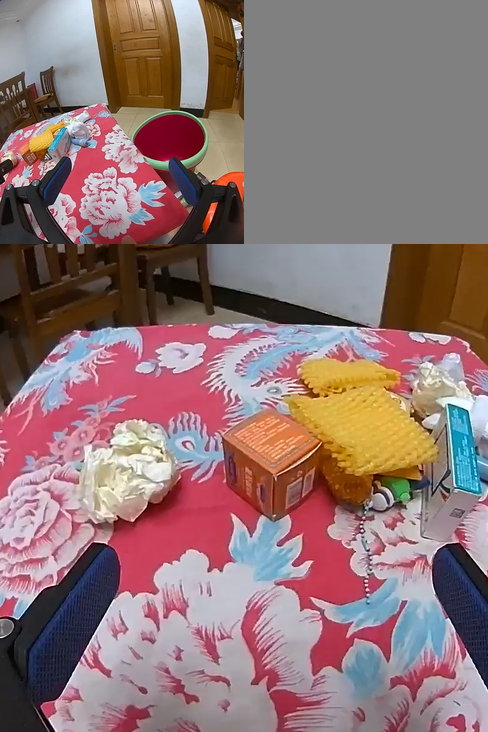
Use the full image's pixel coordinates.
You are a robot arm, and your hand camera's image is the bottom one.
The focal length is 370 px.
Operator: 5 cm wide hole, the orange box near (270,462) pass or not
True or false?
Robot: false
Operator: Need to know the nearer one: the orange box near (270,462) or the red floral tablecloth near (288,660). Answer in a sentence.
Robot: Measured from the camera, the closer of the orange box near (270,462) and the red floral tablecloth near (288,660) is the red floral tablecloth.
